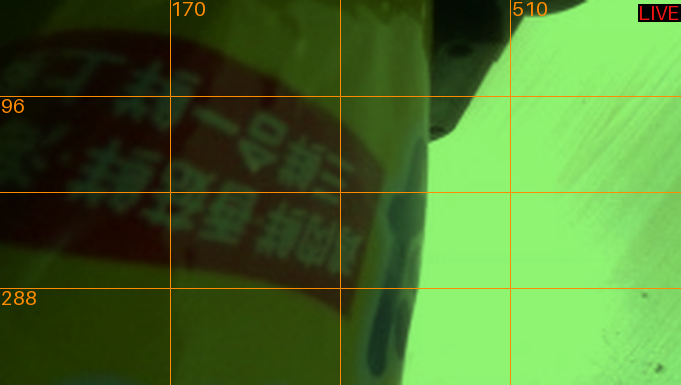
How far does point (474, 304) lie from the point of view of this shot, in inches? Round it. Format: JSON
{"result_in": 10}
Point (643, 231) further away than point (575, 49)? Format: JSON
{"result": false}
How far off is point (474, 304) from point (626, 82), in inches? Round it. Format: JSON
{"result_in": 5}
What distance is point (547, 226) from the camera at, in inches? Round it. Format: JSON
{"result_in": 10}
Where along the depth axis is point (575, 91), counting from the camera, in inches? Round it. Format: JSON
{"result_in": 11}
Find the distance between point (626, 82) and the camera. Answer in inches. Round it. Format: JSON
{"result_in": 10}
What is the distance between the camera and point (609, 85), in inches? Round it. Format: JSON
{"result_in": 11}
